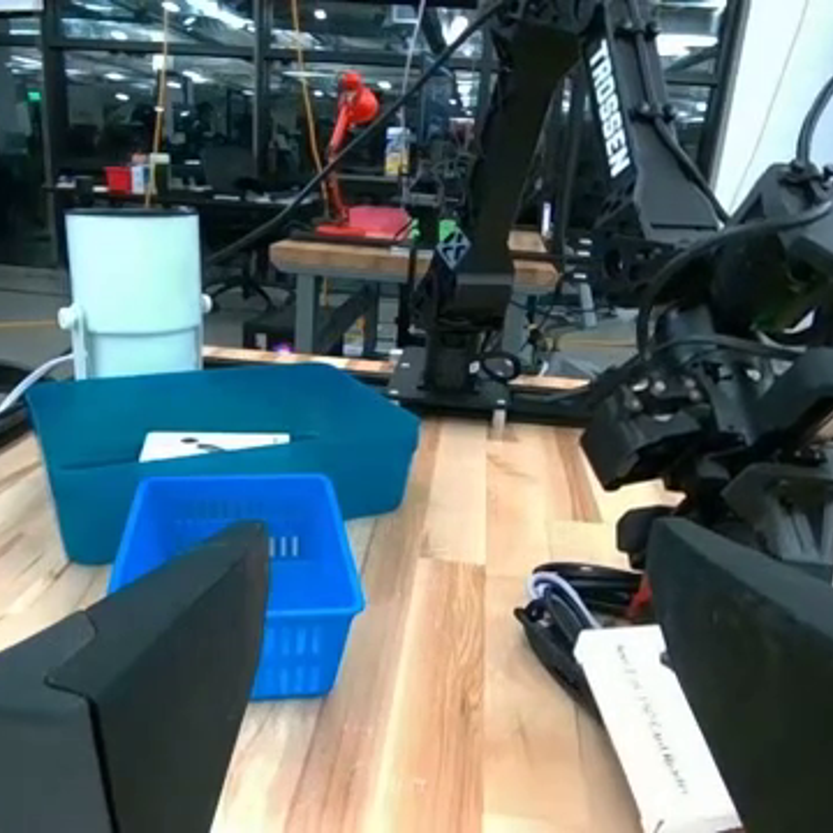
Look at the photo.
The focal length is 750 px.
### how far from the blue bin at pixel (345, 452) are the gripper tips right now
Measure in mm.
Roughly 411 millimetres

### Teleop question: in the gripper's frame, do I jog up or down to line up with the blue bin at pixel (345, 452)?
Down

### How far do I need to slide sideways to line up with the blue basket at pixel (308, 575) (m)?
0.066 metres to the left

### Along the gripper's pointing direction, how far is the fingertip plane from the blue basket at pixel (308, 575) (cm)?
Roughly 30.0 centimetres

